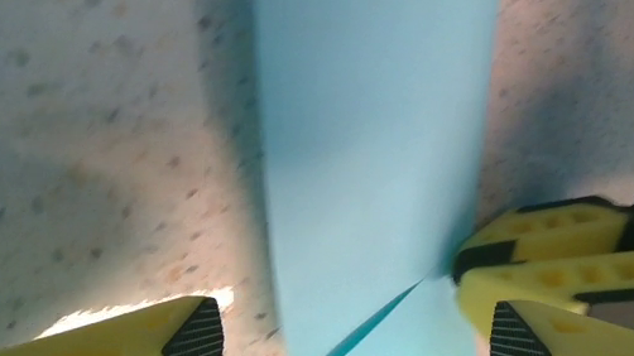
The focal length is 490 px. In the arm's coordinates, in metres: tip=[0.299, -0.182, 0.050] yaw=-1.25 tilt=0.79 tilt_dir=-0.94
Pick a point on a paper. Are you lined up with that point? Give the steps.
Paper: pixel (373, 68)
Where the gripper would land if it went straight down: (244, 249)
Error right in the image ≈ 0.038 m
Error up in the image ≈ 0.042 m
Image right, in the arm's axes = (cos(yaw), sin(yaw)) = (cos(-1.25), sin(-1.25)) = (0.315, -0.949)
Image up, in the arm's axes = (-sin(yaw), cos(yaw)) = (0.949, 0.315)
Move = error right * image right + error up * image up = 0.038 * (0.315, -0.949) + 0.042 * (0.949, 0.315) = (0.052, -0.023) m
New position = tip + move = (0.299, -0.182) + (0.052, -0.023) = (0.351, -0.205) m
Length of the move = sqrt(0.052^2 + (-0.023)^2) = 0.057 m
Lined up (within 0.02 m)? 0.057 >= 0.02, so no
